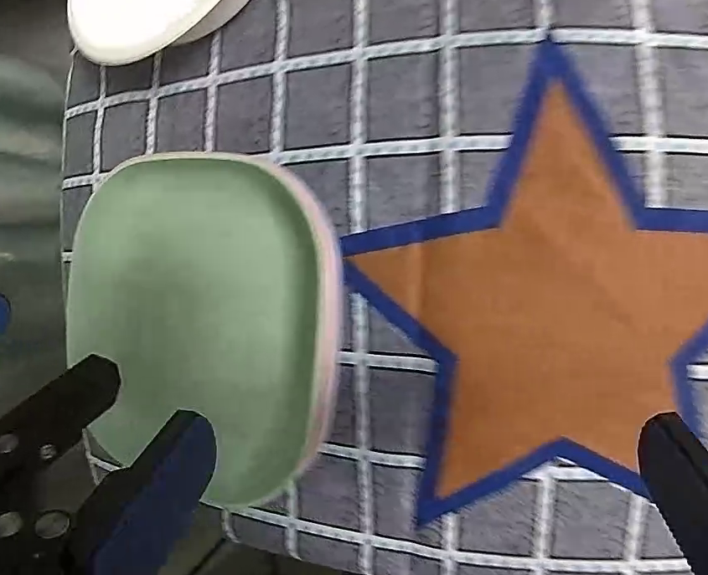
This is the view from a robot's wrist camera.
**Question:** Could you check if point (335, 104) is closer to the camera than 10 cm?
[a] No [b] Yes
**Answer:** a

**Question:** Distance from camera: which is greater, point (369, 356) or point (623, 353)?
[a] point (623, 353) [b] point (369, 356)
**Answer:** b

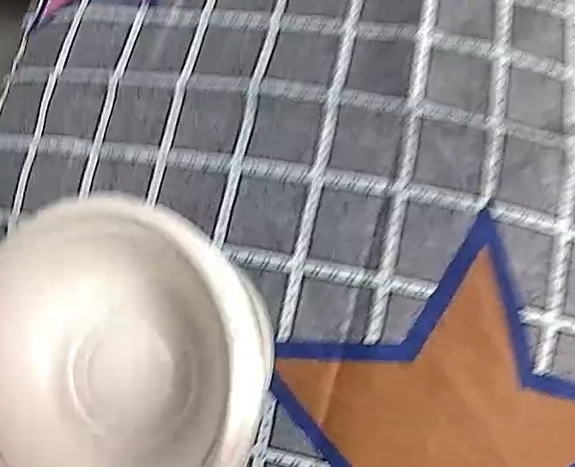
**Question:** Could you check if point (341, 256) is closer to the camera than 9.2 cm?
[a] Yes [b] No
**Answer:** b

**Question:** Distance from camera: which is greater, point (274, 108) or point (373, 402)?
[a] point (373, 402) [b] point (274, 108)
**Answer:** b

